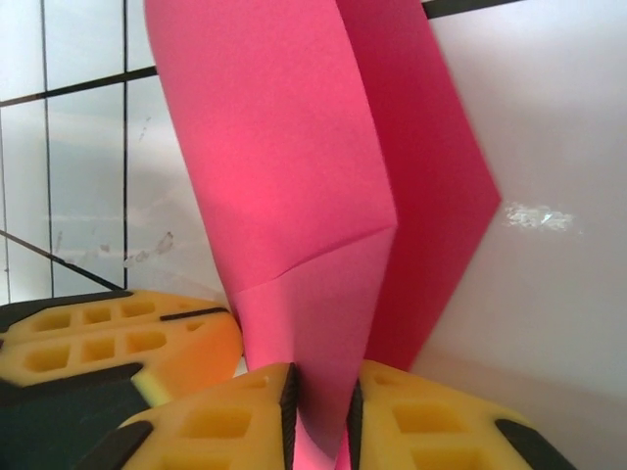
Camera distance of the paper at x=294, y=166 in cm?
10.6
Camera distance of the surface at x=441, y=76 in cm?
8.5
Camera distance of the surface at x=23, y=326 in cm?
11.3
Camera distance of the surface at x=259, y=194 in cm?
11.9
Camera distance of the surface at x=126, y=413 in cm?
9.6
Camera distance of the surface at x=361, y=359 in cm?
8.7
